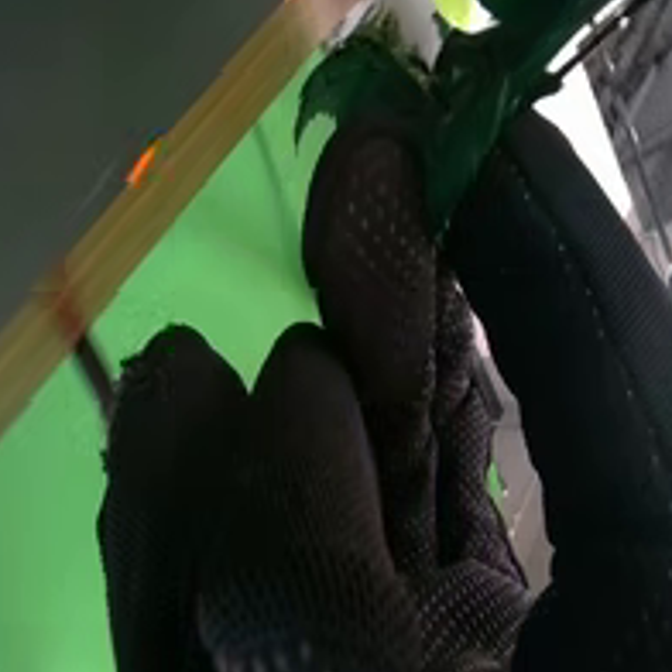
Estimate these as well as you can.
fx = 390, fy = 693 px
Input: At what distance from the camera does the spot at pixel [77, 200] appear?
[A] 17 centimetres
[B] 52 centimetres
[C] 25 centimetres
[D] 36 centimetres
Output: C
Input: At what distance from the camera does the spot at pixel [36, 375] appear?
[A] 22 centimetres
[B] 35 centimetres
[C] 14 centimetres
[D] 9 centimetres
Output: B
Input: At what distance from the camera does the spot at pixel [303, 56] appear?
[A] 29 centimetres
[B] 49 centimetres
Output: B
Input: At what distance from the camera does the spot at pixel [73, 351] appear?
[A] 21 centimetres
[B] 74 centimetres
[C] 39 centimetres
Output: C
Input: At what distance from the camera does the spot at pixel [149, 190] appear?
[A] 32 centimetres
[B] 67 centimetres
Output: A
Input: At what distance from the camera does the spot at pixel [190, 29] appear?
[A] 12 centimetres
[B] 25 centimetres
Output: B
